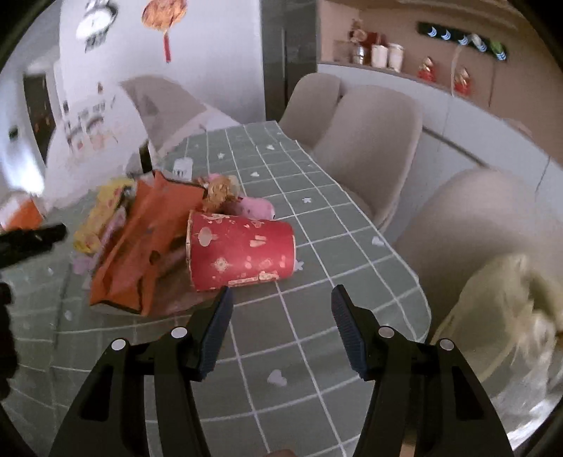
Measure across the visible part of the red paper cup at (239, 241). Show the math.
Real size ≈ 5.7 cm
Endpoints: (236, 215), (246, 285)
Size in pixels = sqrt((246 - 236)^2 + (285 - 215)^2) = 71 px
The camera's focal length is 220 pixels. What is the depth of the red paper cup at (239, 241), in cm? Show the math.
Distance = focal length * real size / size in pixels = 220 * 5.7 / 71 = 17.7 cm
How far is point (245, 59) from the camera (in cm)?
144.9
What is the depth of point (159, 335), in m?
0.160
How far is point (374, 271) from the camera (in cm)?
20.7
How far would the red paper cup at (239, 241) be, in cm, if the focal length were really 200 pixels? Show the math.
Distance = focal length * real size / size in pixels = 200 * 5.7 / 71 = 16.1 cm
